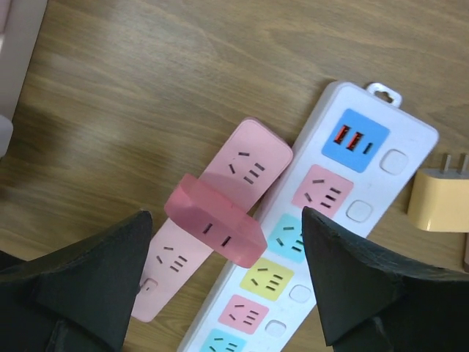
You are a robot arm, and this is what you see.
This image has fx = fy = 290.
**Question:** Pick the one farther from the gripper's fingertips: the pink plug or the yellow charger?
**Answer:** yellow charger

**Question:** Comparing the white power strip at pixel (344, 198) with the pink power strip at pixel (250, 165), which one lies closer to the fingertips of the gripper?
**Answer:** pink power strip

